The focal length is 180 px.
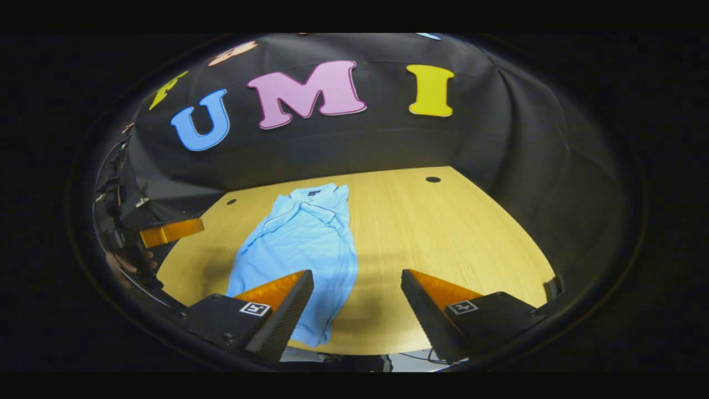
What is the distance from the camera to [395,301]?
0.823 ft

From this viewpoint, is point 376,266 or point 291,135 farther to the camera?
point 291,135

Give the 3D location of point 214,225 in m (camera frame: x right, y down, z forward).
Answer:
(-0.564, 0.099, 0.535)

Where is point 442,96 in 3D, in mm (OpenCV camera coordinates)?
(317, -444, 474)

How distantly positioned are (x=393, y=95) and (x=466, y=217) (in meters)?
0.500

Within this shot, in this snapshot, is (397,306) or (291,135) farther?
(291,135)

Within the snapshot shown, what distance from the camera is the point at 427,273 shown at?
0.955 ft

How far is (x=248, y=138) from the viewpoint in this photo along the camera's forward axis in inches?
22.64

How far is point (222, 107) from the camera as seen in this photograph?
45.2 centimetres

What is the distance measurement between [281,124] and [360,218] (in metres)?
0.477

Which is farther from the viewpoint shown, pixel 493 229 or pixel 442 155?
pixel 442 155

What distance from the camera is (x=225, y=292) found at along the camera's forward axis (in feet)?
0.901

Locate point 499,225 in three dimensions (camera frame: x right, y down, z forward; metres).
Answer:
(0.389, 0.065, 0.355)

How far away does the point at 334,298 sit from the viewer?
0.272 meters

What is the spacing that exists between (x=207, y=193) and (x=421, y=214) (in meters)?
1.064

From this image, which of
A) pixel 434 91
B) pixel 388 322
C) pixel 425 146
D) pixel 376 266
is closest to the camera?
pixel 388 322

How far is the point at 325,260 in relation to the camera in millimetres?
361

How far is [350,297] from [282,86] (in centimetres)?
71.5

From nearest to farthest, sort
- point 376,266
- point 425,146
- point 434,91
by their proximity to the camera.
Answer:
point 376,266 < point 434,91 < point 425,146

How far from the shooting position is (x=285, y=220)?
0.517 m

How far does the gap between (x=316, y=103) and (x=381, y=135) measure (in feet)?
0.907

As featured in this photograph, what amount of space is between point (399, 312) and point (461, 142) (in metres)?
0.735

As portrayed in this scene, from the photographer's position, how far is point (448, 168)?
70.3 cm
